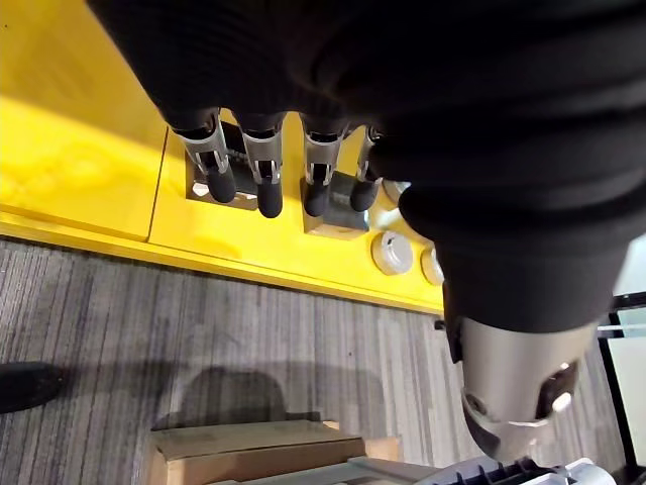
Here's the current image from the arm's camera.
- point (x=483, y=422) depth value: 0.11 m.
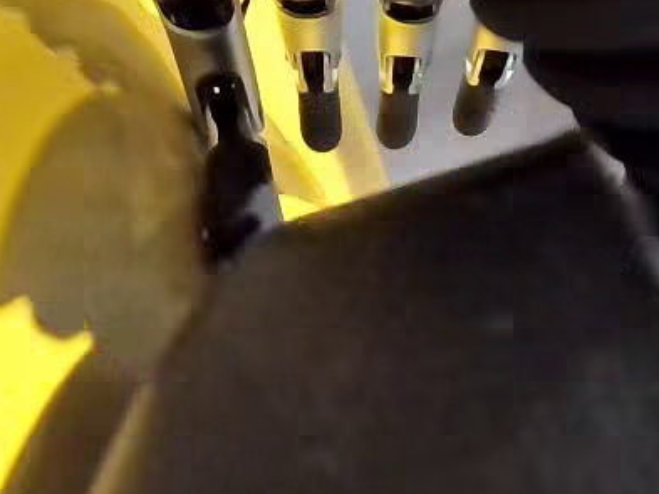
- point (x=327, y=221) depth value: 0.07 m.
